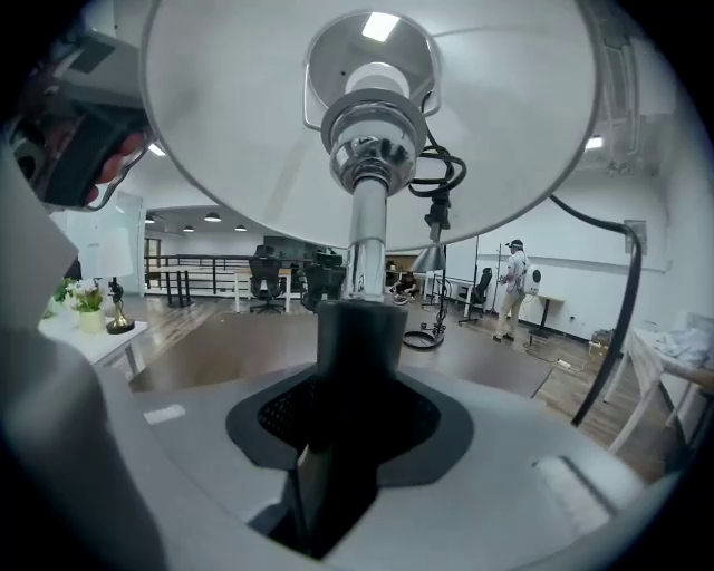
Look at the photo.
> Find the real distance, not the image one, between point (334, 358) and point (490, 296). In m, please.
4.40 m
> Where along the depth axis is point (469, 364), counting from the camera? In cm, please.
43 cm
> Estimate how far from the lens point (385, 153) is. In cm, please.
8 cm
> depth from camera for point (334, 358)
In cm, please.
7 cm
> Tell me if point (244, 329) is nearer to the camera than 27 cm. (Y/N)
N
